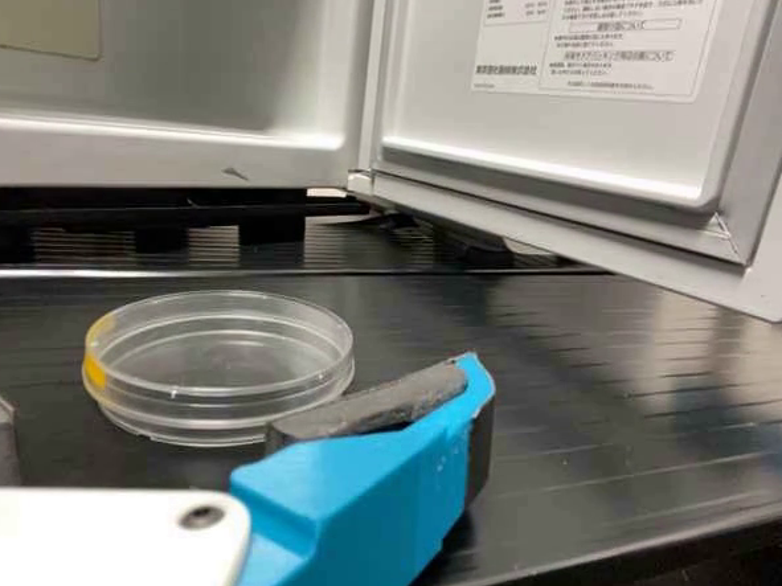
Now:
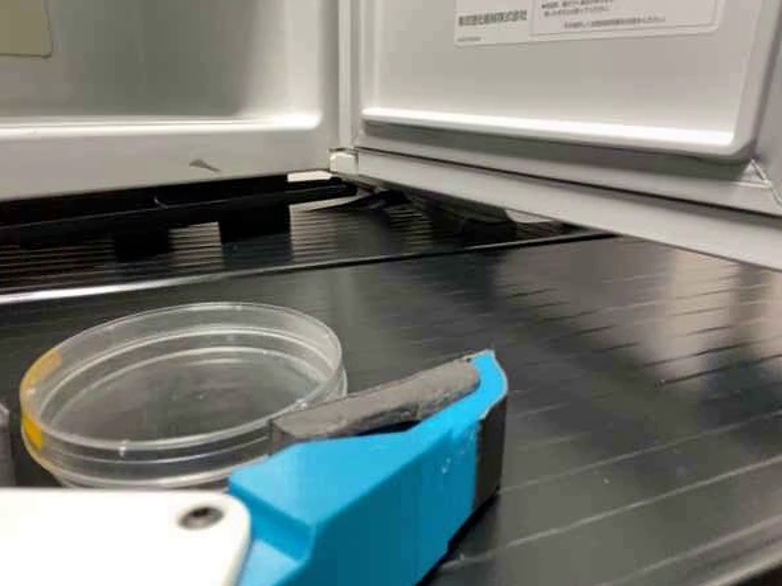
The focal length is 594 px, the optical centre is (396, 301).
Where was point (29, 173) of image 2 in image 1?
[82, 165]
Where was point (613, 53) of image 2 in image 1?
[606, 111]
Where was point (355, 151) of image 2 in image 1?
[371, 174]
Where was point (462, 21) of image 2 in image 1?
[479, 70]
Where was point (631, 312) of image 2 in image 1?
[606, 339]
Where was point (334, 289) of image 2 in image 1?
[341, 294]
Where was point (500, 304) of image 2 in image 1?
[491, 321]
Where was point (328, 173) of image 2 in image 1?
[345, 192]
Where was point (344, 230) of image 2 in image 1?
[355, 245]
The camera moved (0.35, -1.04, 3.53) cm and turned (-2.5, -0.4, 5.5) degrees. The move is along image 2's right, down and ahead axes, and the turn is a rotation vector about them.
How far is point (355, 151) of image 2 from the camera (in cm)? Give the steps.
Match in image 1: (371, 174)
Lens distortion: small
Without the rotation = (371, 174) rotated by (2.5, 0.4, -5.5) degrees = (361, 150)
Shift in x = 361 - 355 = 6 px, too small to triangulate
Depth: about 45.3 cm
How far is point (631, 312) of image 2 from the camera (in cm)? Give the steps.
Match in image 1: (606, 339)
Lens distortion: small
Without the rotation = (606, 339) rotated by (2.5, 0.4, -5.5) degrees = (612, 293)
Shift in x = 612 - 631 = -19 px
Pixels from centre = 612 - 396 = 216 px
Depth = (focal length * move right - pixels from centre * move ahead) / shift = (594 * 0.35 - 216 * 3.53) / (-19) = (207.9 - 762.48) / (-19) = -554.58 / (-19) = 29.2 cm
